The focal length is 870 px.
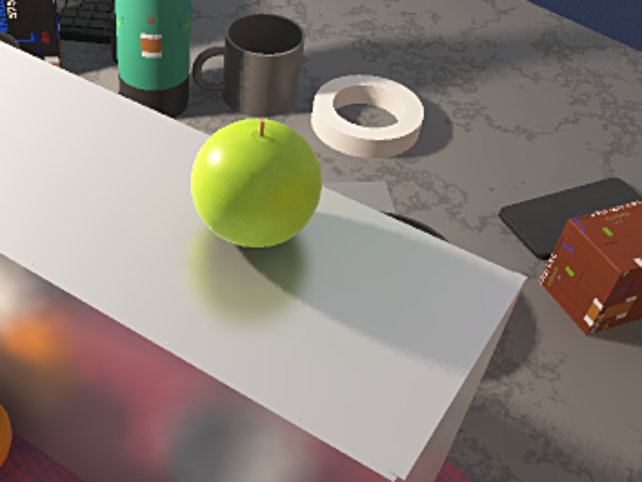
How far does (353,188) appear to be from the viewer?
34.38 inches

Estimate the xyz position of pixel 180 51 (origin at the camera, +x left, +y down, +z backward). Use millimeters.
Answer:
(143, -192, -872)

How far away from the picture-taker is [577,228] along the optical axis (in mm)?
753

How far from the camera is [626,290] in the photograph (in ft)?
2.446

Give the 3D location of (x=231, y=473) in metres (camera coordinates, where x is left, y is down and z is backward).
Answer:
(0.050, 0.131, -0.482)

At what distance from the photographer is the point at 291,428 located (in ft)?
1.390

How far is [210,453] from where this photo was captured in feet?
1.580

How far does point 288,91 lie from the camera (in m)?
0.933

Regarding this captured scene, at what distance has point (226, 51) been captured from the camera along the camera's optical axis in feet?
2.975

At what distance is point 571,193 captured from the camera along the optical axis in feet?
2.940

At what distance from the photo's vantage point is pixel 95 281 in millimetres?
467

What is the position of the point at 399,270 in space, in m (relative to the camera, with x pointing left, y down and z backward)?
(-0.043, 0.017, -0.505)
